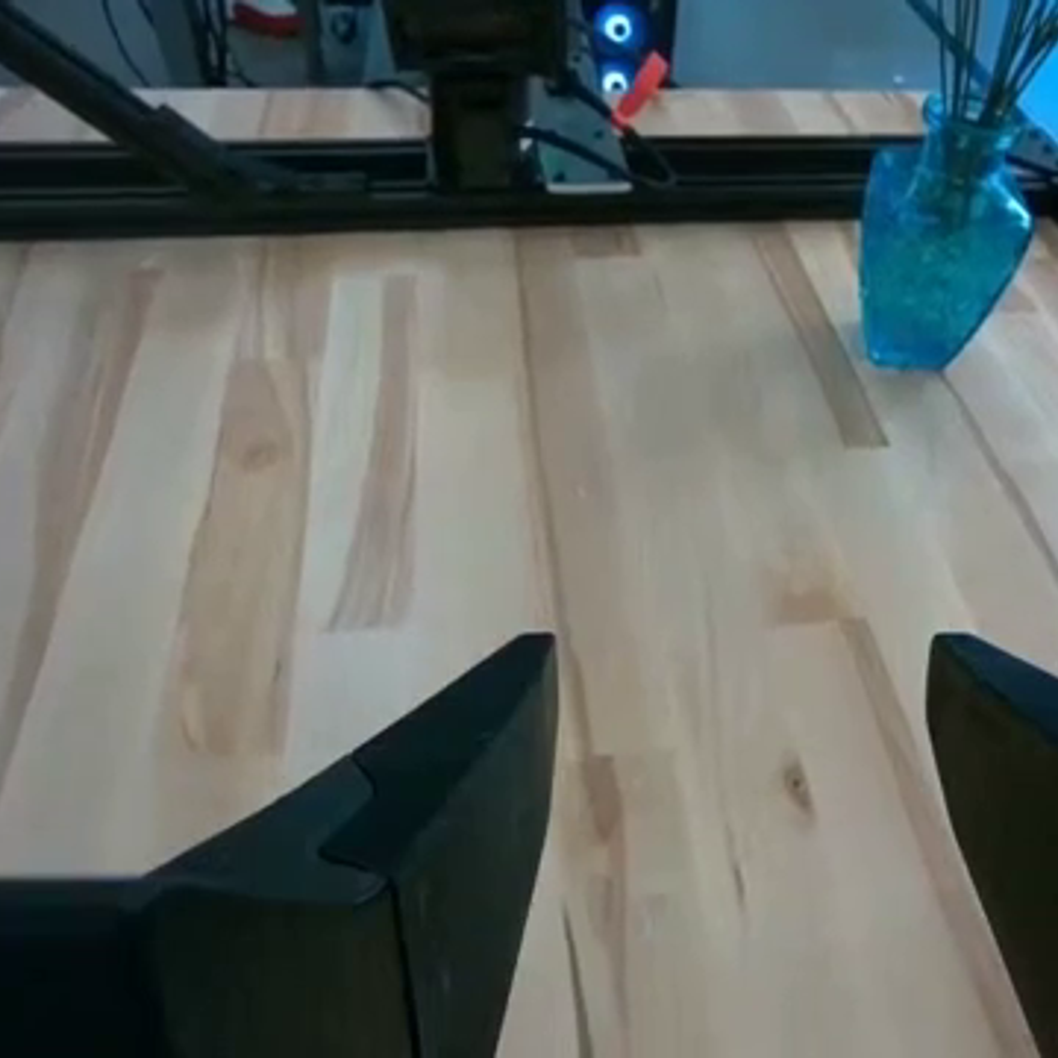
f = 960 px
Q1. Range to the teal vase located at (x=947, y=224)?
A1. 43.5cm

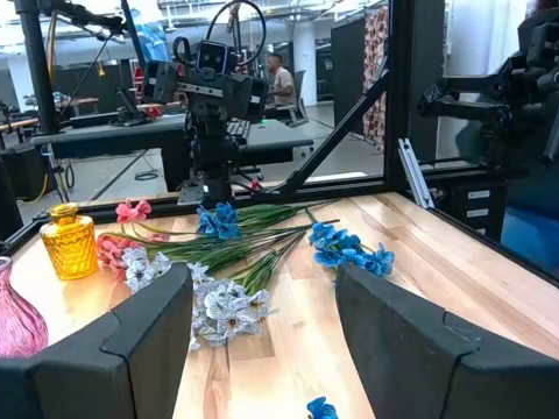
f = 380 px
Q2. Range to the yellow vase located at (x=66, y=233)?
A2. 52.1cm

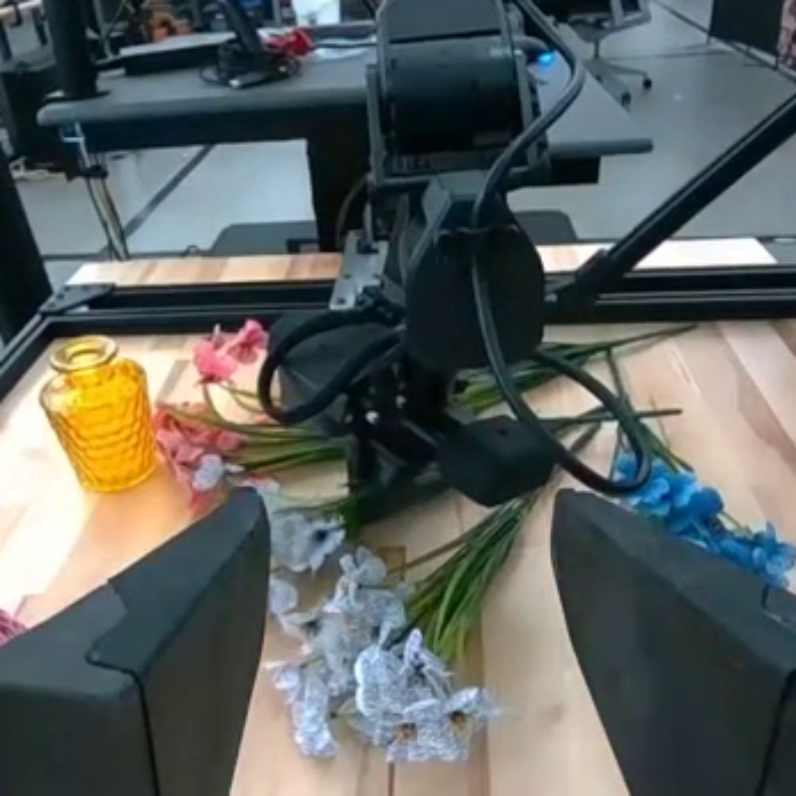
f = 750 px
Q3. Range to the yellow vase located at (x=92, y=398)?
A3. 49.8cm

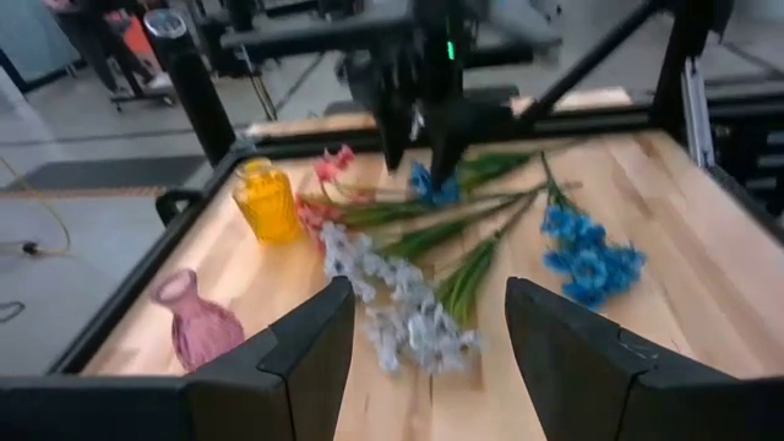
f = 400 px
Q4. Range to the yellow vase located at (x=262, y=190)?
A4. 49.2cm

